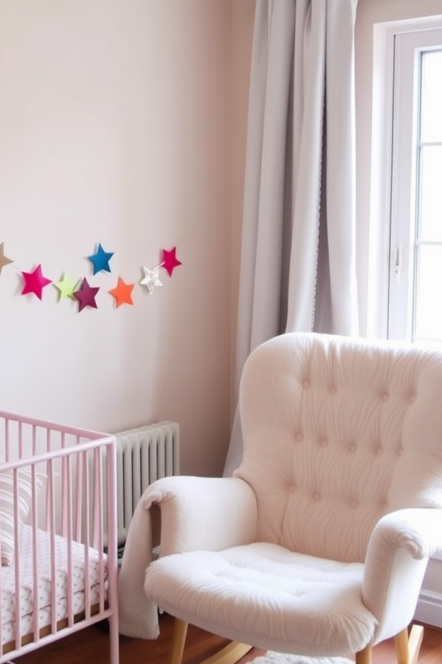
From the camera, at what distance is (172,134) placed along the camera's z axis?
3.46m

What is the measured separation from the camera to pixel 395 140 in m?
3.38

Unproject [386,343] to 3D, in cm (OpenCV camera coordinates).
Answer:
(49, 3, 291)

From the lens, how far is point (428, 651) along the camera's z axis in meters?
3.07

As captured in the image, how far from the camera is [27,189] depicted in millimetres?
2952

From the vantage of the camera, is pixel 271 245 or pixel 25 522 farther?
pixel 271 245

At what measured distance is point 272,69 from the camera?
11.0 ft

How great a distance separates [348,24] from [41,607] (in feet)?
6.85

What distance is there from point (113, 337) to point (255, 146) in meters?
0.86

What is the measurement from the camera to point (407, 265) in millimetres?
3395

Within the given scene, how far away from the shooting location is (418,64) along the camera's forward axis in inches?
131

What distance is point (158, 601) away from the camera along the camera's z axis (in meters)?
2.47

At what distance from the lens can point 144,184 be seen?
3.37m

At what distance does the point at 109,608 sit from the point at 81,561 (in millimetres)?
178

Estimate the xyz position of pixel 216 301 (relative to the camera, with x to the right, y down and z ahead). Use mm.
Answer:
(-20, -119, 3724)

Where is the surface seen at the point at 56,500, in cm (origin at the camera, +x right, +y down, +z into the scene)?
(-52, 54, 308)

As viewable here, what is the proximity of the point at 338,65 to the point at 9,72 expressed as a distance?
1099 millimetres

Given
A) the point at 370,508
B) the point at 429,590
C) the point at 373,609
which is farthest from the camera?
the point at 429,590

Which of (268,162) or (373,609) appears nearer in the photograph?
(373,609)

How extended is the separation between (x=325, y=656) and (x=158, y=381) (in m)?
1.47

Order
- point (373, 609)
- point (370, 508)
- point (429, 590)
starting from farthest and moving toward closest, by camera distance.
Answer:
point (429, 590) → point (370, 508) → point (373, 609)

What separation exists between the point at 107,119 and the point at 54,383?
2.93ft

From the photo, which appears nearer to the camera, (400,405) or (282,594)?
(282,594)
